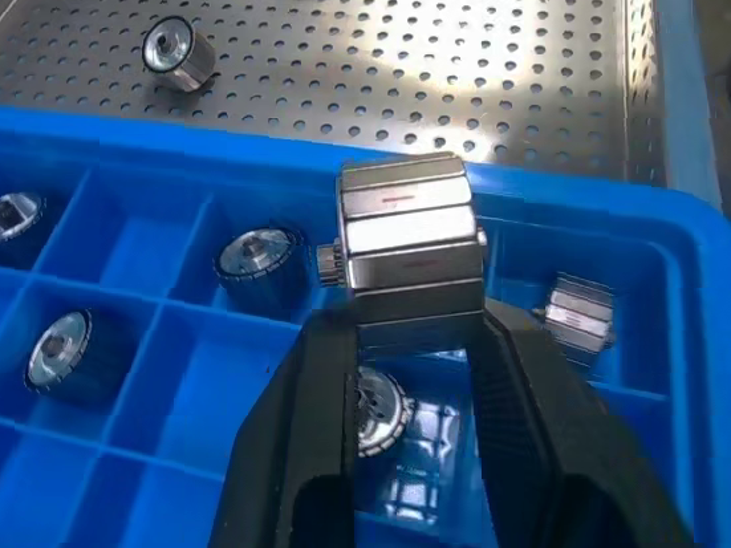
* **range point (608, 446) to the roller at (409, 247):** 3.8cm
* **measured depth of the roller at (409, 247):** 8.0cm
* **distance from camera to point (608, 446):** 6.2cm
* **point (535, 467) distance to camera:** 6.4cm
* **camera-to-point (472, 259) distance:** 8.2cm
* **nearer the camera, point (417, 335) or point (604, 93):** Point (417, 335)
